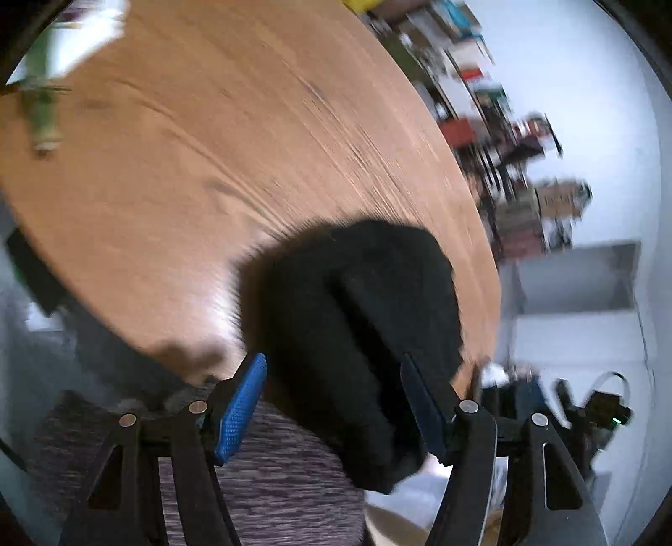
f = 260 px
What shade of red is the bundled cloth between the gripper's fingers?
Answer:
Black
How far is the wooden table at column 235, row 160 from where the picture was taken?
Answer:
about 0.187 m
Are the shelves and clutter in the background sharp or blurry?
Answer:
Blurry
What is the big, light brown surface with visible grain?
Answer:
It is a wooden tabletop.
